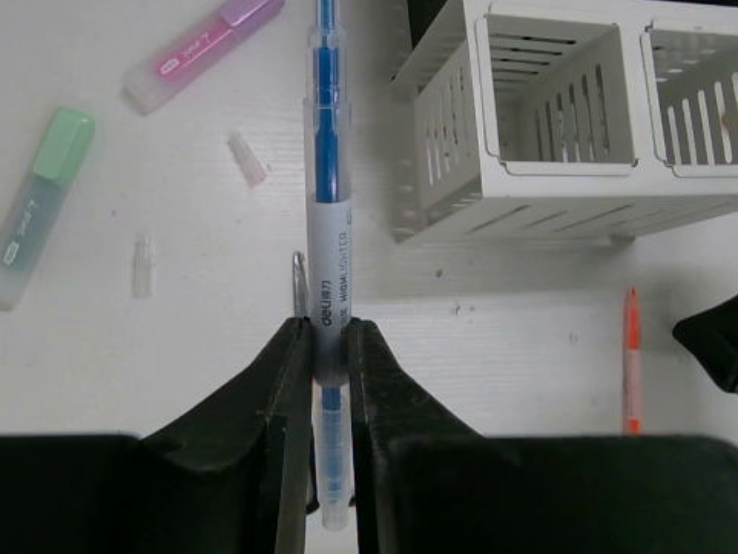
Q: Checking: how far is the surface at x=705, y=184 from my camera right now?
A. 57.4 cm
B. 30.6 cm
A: B
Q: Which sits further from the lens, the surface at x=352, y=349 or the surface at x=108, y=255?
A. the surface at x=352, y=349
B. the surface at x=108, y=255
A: B
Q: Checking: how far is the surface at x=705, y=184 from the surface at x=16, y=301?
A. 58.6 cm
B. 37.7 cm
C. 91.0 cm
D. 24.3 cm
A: B
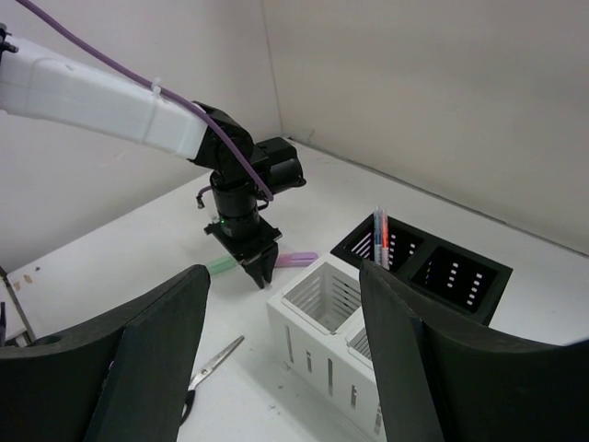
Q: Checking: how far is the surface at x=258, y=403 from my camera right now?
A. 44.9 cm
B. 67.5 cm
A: A
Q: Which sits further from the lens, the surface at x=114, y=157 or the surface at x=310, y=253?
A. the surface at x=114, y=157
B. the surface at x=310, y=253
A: A
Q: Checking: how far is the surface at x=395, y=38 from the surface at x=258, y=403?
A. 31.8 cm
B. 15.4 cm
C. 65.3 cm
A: C
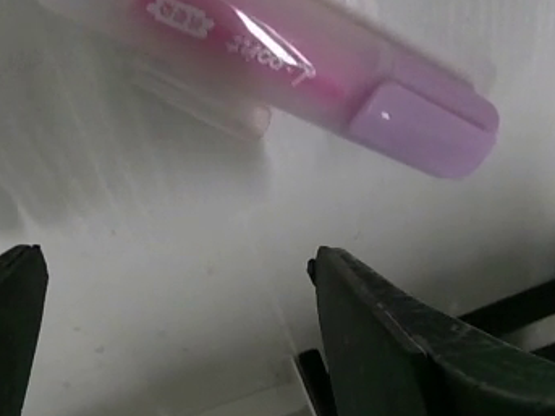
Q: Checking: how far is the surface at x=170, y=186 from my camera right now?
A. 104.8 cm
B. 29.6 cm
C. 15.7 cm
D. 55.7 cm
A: C
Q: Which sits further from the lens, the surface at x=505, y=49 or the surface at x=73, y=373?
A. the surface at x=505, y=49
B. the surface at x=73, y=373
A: B
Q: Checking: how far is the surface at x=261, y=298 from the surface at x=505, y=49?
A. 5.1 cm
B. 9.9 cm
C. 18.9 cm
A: B
